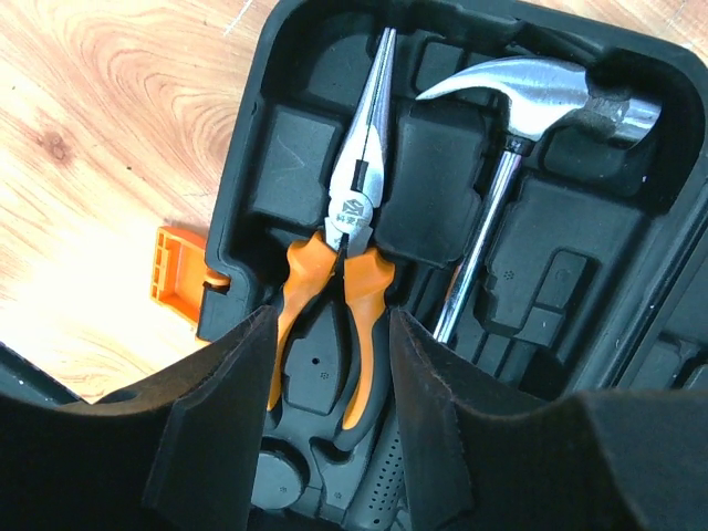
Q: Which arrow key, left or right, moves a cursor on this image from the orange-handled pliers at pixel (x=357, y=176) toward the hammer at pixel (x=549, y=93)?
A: right
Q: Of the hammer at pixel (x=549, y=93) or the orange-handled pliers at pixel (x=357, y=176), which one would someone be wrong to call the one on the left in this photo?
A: the hammer
